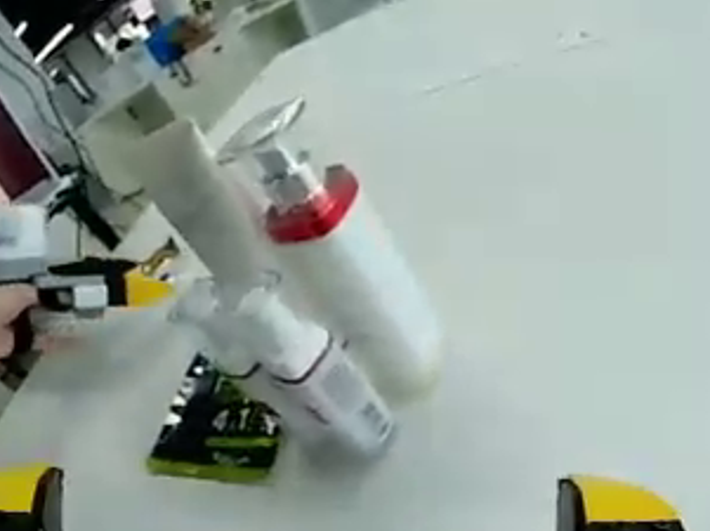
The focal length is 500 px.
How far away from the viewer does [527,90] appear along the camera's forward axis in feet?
1.52

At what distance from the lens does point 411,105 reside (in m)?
0.57

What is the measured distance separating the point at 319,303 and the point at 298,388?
0.140 feet

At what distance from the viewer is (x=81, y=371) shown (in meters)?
0.49

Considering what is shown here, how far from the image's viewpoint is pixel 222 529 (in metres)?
0.26

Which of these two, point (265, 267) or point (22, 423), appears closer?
point (265, 267)

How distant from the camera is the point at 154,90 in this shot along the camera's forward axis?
3.06m

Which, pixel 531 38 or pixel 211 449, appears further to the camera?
pixel 531 38

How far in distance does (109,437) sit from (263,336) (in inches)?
10.83

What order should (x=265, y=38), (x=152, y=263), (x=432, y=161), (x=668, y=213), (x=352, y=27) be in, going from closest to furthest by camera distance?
(x=668, y=213), (x=432, y=161), (x=152, y=263), (x=352, y=27), (x=265, y=38)

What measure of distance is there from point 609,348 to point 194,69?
2.91m

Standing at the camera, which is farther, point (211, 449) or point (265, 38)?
point (265, 38)

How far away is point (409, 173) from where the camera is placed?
0.46 m

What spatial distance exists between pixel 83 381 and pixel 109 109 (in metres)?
3.29

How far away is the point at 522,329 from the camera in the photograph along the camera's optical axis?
0.897ft

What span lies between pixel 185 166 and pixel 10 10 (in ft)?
18.98

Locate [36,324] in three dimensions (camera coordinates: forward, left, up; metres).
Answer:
(0.410, 0.306, -0.061)

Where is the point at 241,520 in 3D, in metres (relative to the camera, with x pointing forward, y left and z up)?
(0.261, 0.062, -0.151)

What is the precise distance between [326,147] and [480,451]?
17.54 inches

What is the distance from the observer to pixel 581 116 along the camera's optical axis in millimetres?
389

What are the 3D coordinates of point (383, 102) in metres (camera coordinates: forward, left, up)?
(0.611, -0.039, 0.206)

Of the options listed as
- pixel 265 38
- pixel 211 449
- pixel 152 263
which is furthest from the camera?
pixel 265 38

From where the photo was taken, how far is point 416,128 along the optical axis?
518mm
